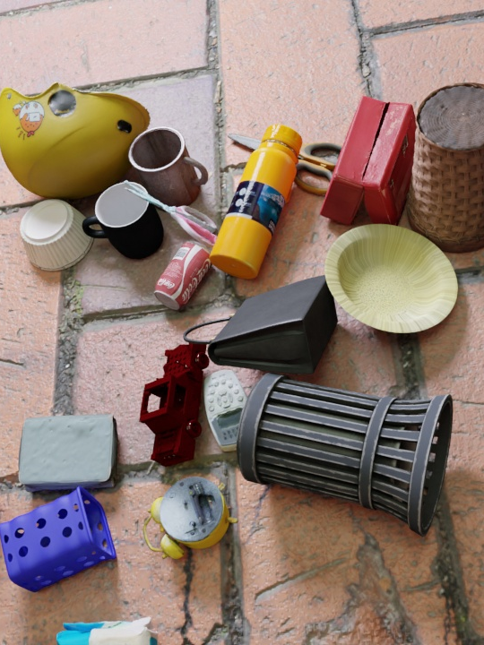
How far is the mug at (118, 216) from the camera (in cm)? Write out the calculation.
Edges: (95, 202), (162, 242)
Actual size across the view ≈ 12.1 cm
Apparent size = √((162 - 95)² + (242 - 202)²) = 78 px
Focal length ≈ 820 px
Distance = focal length × actual size / apparent size = 820 × 12.1 / 78 = 127.2 cm
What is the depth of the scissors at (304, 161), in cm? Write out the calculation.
Edges: (228, 137), (340, 148)
Actual size across the view ≈ 18.1 cm
Apparent size = √((340 - 228)² + (148 - 137)²) = 113 px
Distance = focal length × actual size / apparent size = 820 × 18.1 / 113 = 131.3 cm
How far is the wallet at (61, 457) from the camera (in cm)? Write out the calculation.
Edges: (19, 454), (116, 454)
Actual size across the view ≈ 13.2 cm
Apparent size = 116 - 19 = 97 px
Distance = focal length × actual size / apparent size = 820 × 13.2 / 97 = 111.6 cm
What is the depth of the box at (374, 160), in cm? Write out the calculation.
Edges: (380, 100), (347, 224)
Actual size across the view ≈ 18.8 cm
Apparent size = √((380 - 347)² + (224 - 100)²) = 128 px
Distance = focal length × actual size / apparent size = 820 × 18.8 / 128 = 120.4 cm
